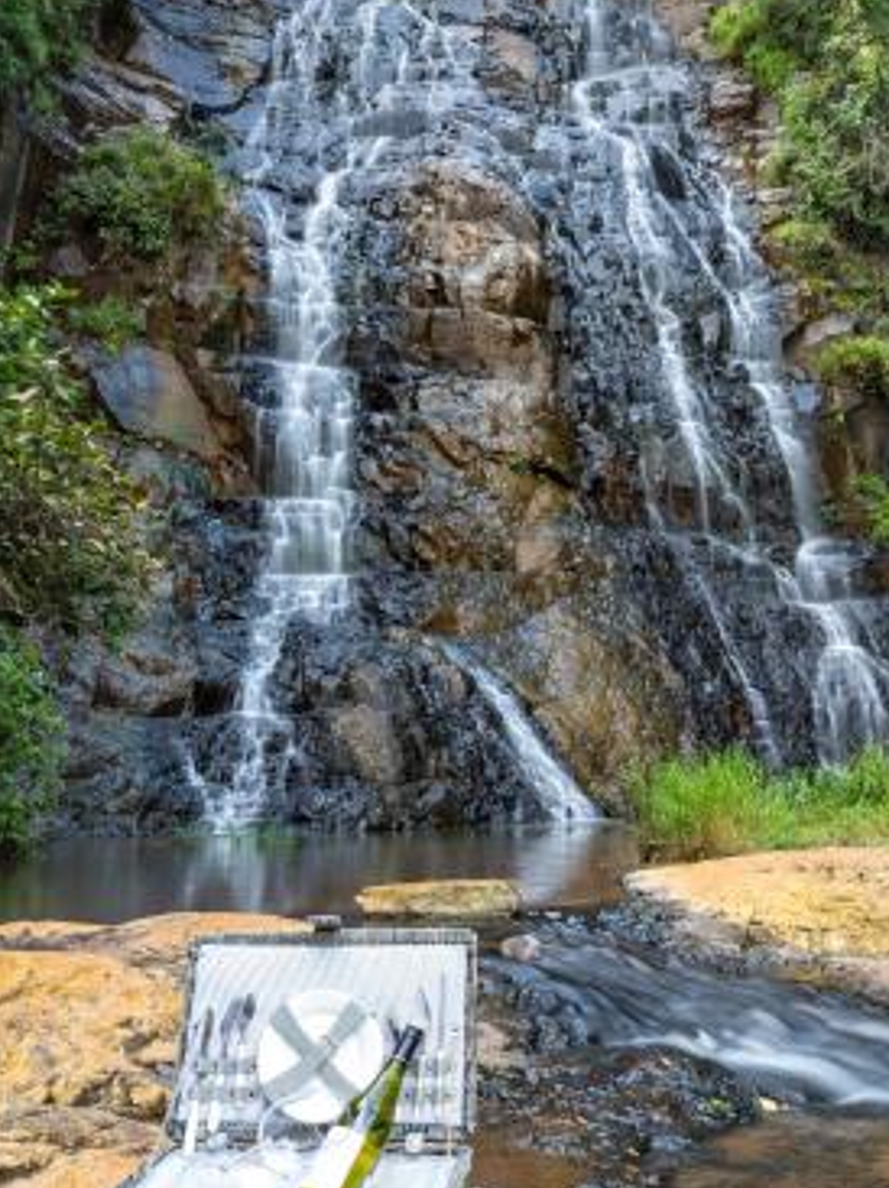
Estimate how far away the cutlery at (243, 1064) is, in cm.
318.3
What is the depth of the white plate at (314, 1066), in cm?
304.3
